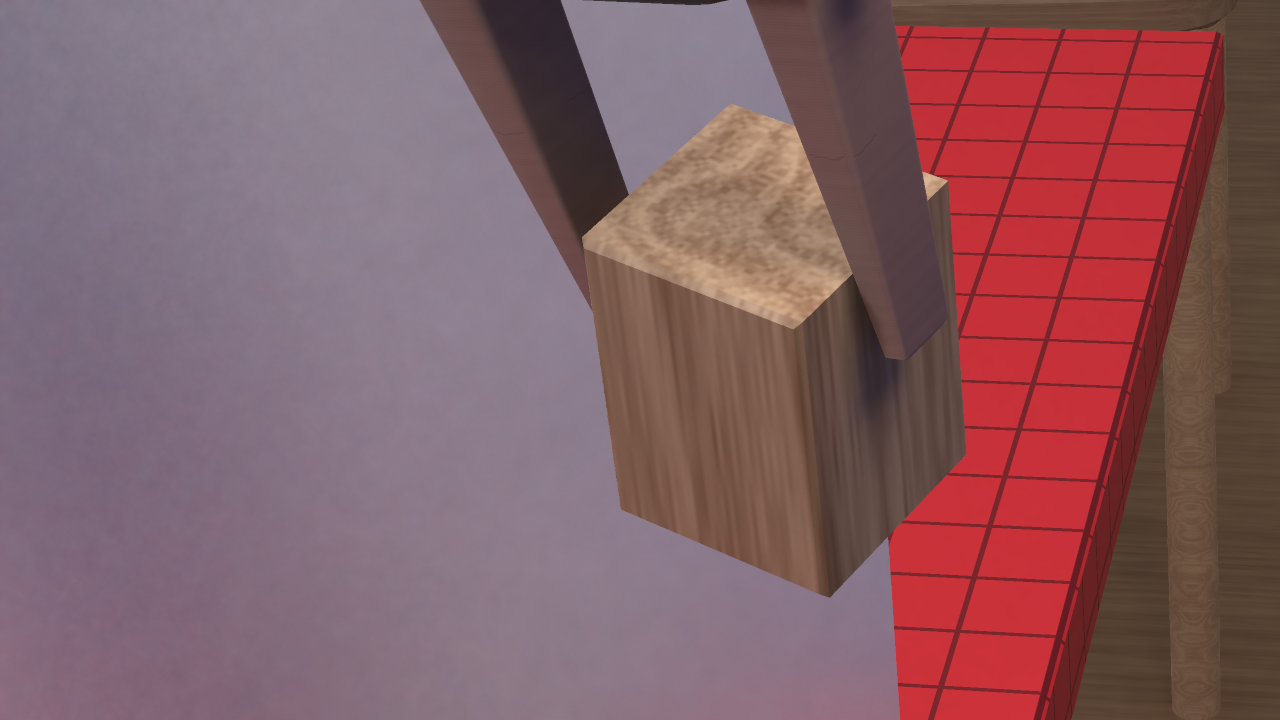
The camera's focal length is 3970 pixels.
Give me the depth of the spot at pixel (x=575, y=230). Approximately 26.5 inches.
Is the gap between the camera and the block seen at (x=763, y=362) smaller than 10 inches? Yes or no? No.
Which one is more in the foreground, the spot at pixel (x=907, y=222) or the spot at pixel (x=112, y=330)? The spot at pixel (x=907, y=222).
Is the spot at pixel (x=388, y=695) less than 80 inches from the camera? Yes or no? Yes.
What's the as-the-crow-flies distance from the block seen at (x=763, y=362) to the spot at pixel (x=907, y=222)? Approximately 1.3 inches.
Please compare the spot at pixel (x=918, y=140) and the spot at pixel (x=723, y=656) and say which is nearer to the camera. The spot at pixel (x=723, y=656).
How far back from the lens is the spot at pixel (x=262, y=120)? Approximately 30.9 inches.
